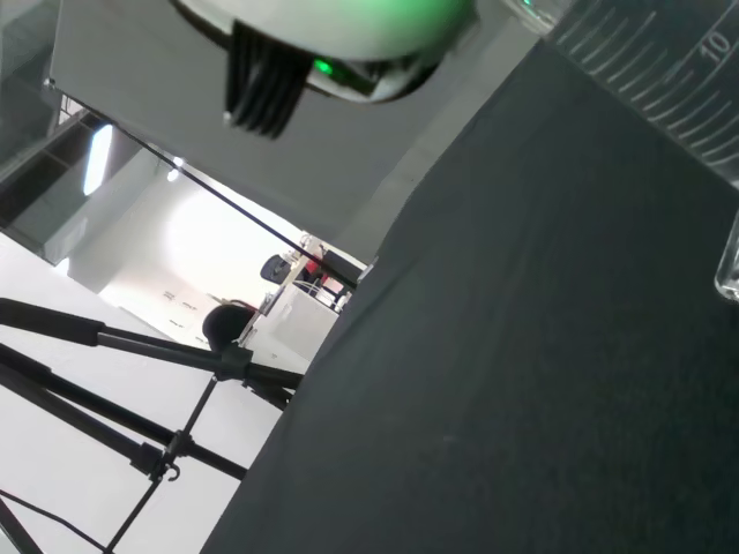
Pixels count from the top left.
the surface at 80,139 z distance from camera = 22.1 ft
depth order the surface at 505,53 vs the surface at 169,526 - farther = the surface at 169,526
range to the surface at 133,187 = 22.2 ft
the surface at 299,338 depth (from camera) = 9.0 ft
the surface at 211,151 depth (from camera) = 7.4 ft
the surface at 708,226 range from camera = 0.6 ft
